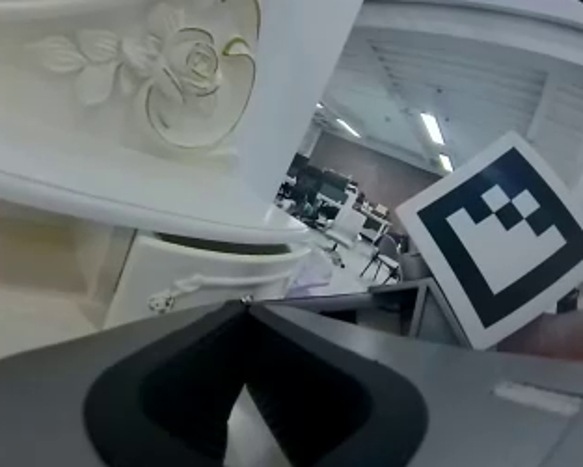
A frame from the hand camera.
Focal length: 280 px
the point at 174,41 distance from viewpoint (cm)	19.3
3D dist the point at 174,41 to the point at 287,235 (cm)	19.9
point-to-point distance the point at 118,198–the point at 425,207 (cm)	14.4
